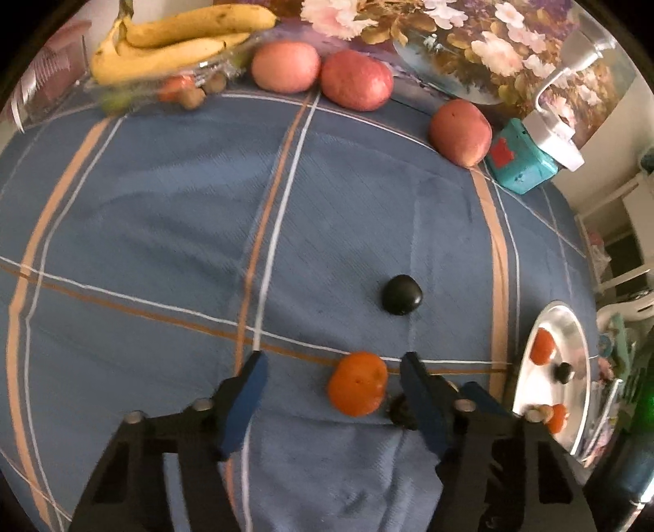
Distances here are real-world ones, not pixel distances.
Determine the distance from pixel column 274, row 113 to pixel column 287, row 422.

~24.1 centimeters

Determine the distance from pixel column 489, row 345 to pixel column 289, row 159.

~22.0 centimeters

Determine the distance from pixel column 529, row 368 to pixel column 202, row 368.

~28.5 centimeters

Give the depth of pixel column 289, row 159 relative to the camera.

~17.1 centimeters

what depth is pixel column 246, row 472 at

~11.0 centimeters

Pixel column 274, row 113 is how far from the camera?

~18.2 centimeters

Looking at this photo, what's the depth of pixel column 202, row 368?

~12.1 centimeters

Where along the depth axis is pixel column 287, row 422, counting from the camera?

~12.6 centimeters

